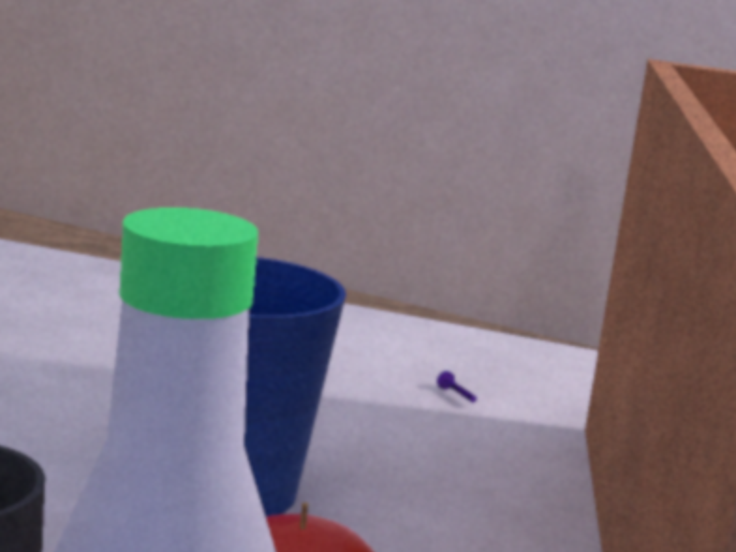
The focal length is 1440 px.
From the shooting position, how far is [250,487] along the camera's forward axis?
0.345 m

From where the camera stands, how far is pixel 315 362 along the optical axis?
0.672m

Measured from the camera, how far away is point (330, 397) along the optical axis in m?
0.850

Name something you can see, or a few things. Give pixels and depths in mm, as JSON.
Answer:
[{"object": "bottle", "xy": [165, 541], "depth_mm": 329}]

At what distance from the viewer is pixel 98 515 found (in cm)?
33.5

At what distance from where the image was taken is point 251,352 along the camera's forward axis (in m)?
0.650

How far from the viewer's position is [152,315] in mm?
322

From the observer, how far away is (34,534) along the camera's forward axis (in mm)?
535
